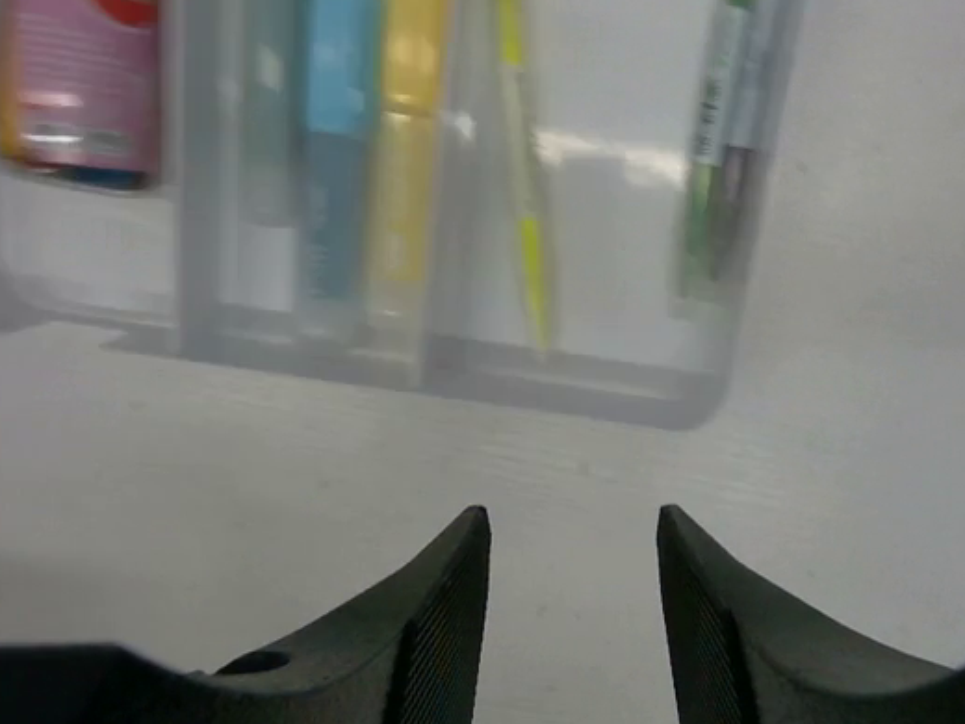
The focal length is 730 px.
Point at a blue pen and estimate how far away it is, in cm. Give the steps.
Pixel: (346, 8)
Endpoints: (304, 159), (367, 161)
Apparent size = sqrt((367 - 304)^2 + (161 - 159)^2) = 63 px
True size ≈ 2.0 cm
Distance = focal length * true size / apparent size = 730 * 2.0 / 63 = 23.2 cm
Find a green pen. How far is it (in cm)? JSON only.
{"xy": [733, 23], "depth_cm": 23.3}
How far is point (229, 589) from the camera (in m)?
0.300
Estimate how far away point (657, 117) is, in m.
0.242
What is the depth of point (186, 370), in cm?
27.0
